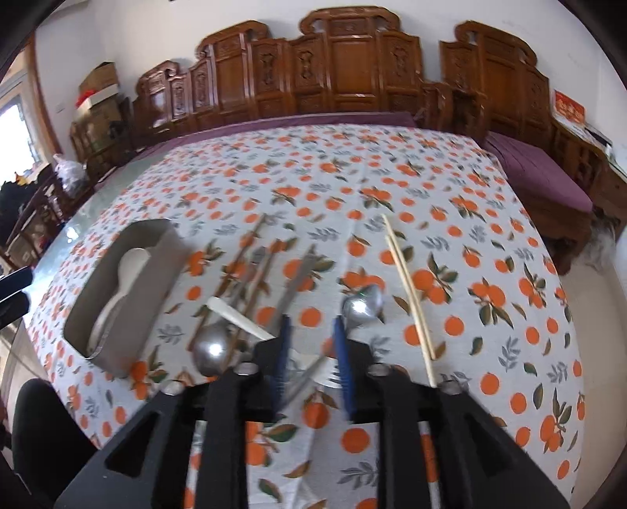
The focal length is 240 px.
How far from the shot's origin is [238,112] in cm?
119.2

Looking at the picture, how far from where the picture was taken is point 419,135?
501mm

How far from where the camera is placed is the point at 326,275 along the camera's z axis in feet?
0.828

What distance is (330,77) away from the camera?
38.13 inches

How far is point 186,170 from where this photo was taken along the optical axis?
528 mm

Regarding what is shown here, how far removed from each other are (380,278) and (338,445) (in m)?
0.163

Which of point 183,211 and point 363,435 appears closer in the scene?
point 363,435

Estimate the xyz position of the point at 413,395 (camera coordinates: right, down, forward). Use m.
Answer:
(0.032, 0.042, 0.064)

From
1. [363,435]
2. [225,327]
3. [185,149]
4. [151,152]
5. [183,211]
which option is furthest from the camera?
[151,152]

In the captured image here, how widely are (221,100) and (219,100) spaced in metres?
0.022

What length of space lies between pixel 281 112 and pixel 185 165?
2.735 feet

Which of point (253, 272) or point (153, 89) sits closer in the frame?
point (253, 272)

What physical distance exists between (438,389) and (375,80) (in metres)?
1.315

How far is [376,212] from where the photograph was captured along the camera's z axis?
311mm

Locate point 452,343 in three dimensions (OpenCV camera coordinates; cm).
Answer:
(12.5, 7.1, 18.2)

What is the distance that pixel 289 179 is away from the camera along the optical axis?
399 millimetres

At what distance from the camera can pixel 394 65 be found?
2.757 feet

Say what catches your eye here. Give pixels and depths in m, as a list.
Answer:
- fork [325,373]: 0.185 m
- white handle [239,317]: 0.223 m
- smaller metal spoon [362,303]: 0.207 m
- large metal spoon [211,349]: 0.204 m
